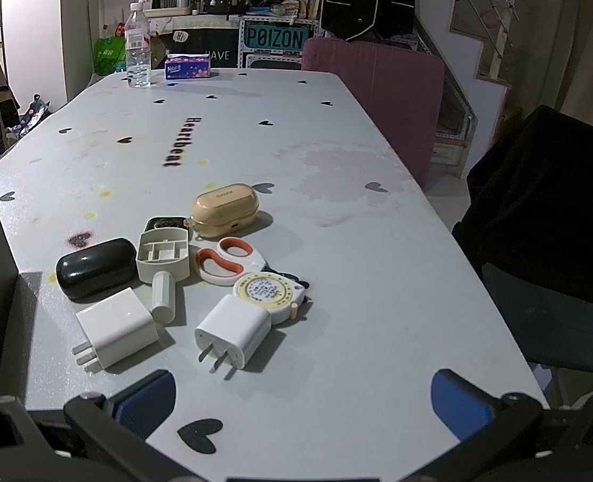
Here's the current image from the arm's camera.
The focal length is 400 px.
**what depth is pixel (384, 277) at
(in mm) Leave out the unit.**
369

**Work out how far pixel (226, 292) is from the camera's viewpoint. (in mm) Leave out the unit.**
334

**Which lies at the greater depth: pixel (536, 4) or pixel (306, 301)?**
pixel (536, 4)

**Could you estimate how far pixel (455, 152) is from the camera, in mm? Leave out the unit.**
2253

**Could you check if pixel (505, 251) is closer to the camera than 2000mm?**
yes

